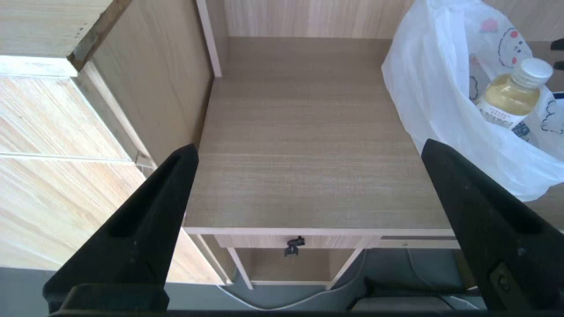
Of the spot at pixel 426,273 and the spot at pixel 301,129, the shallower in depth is the spot at pixel 301,129.
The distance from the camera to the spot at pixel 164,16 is 39cm.
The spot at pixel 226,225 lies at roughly 43cm from the camera.
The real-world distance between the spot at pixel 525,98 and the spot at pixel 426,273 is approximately 87cm.
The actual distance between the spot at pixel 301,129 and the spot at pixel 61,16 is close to 36cm.
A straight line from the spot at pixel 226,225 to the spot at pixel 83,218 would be 30cm long.
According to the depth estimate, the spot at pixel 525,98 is 39cm from the camera.
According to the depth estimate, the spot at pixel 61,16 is 27cm from the camera.
